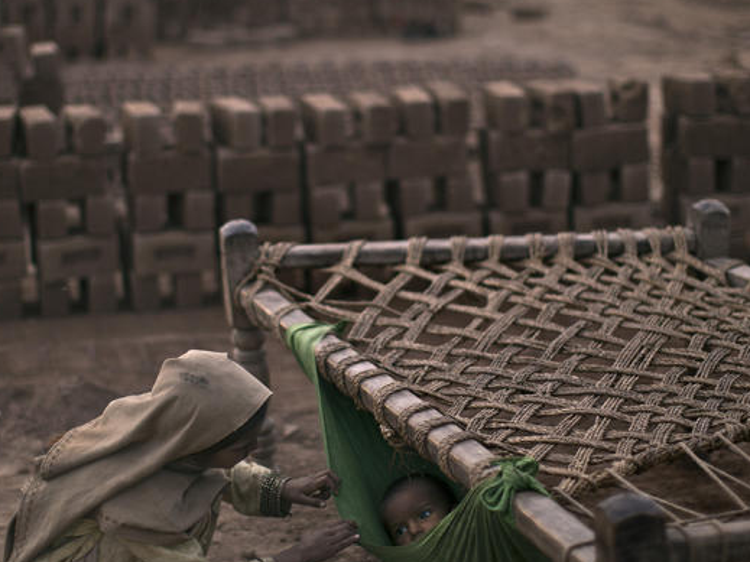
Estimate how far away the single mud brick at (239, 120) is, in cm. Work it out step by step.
Endpoints: (236, 97), (236, 149)
True size ≈ 24.7 cm
Apparent size = 149 − 97 = 52 px
Focal length ≈ 1290 px
Distance from the camera = focal length × true size ÷ apparent size = 1290 × 24.7 ÷ 52 = 612.8 cm
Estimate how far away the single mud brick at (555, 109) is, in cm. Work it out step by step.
Endpoints: (530, 108), (578, 108)
True size ≈ 23.3 cm
Apparent size = 578 − 530 = 48 px
Distance from the camera = focal length × true size ÷ apparent size = 1290 × 23.3 ÷ 48 = 626.2 cm
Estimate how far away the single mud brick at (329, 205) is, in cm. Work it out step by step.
Endpoints: (308, 206), (350, 206)
True size ≈ 20.2 cm
Apparent size = 350 − 308 = 42 px
Distance from the camera = focal length × true size ÷ apparent size = 1290 × 20.2 ÷ 42 = 620.4 cm
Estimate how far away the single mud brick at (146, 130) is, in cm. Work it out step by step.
Endpoints: (145, 101), (145, 152)
True size ≈ 23.6 cm
Apparent size = 152 − 101 = 51 px
Distance from the camera = focal length × true size ÷ apparent size = 1290 × 23.6 ÷ 51 = 596.9 cm
